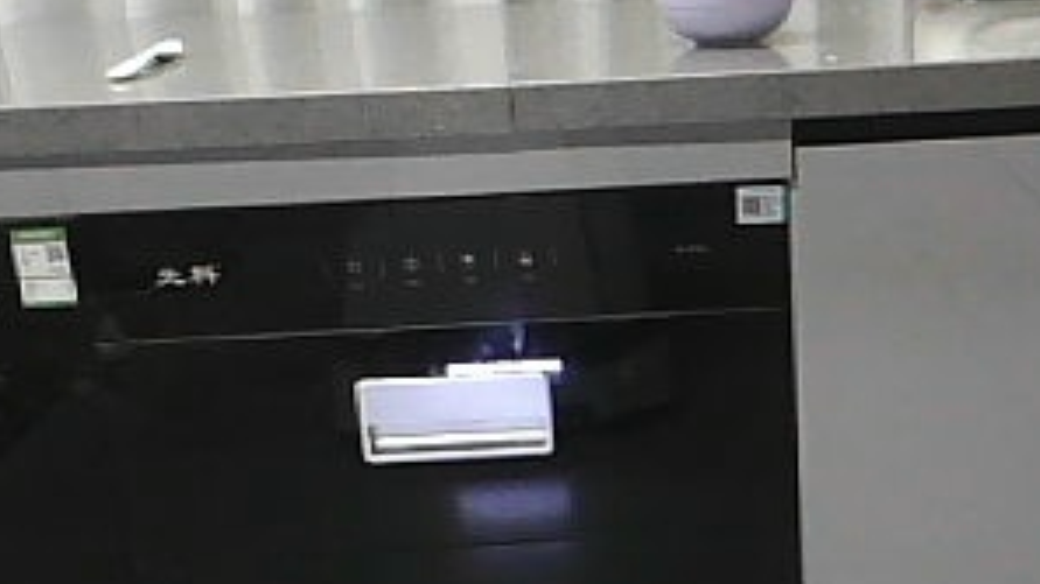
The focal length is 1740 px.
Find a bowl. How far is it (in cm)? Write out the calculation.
Position in the image: (733, 1)
Endpoints: (664, 9), (794, 3)
Size in the image = √((794 − 664)² + (9 − 3)²) = 130 px
Real size ≈ 11.2 cm
Distance = focal length × real size / size in the image = 1740 × 11.2 / 130 = 149.9 cm
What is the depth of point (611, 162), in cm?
141.4
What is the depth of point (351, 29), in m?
1.77
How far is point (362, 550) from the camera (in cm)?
152.9
